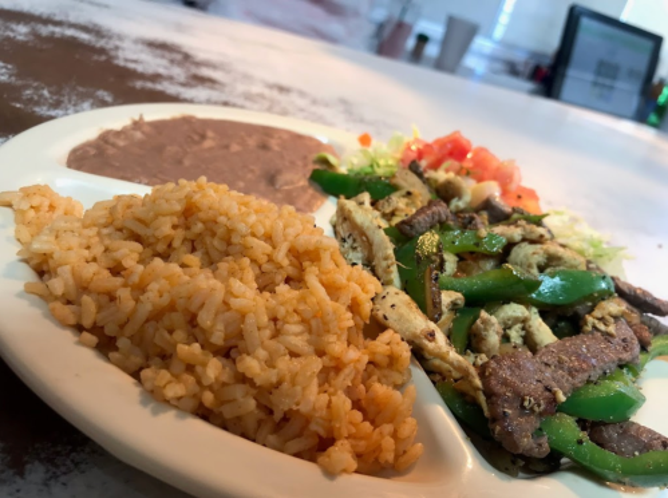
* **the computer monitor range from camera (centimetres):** 240
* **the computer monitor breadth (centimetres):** 32
